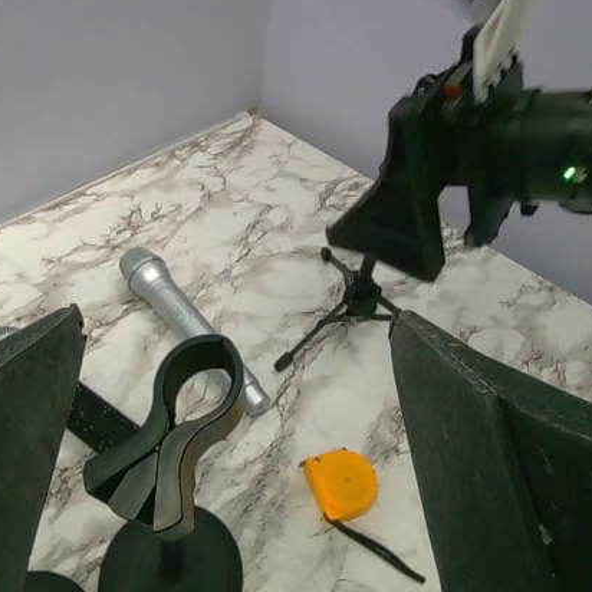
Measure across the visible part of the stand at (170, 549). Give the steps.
Actual span ≈ 10.1 cm
Edges: (108, 549), (237, 549)
Apparent span = 237 − 108 = 129 px
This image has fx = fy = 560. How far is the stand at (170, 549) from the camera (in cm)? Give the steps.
Depth = focal length × actual span ÷ apparent span = 560 × 10.1 ÷ 129 = 43.8 cm
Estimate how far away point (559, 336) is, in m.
0.670
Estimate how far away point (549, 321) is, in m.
0.686
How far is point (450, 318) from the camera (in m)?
0.671
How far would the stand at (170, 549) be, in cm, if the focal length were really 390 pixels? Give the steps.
Depth = focal length × actual span ÷ apparent span = 390 × 10.1 ÷ 129 = 30.5 cm
